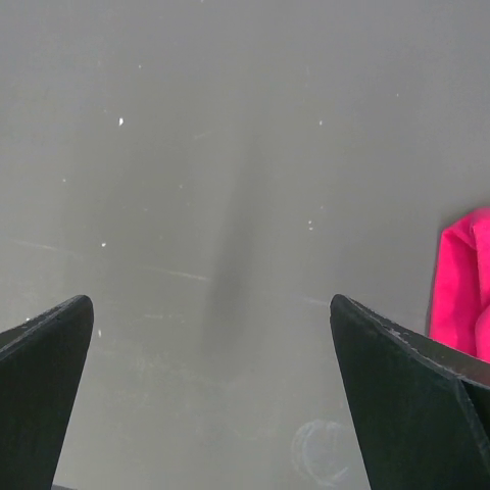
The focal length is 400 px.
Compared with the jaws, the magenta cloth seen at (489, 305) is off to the right.
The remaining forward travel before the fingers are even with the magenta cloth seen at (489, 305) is 6.1 centimeters.
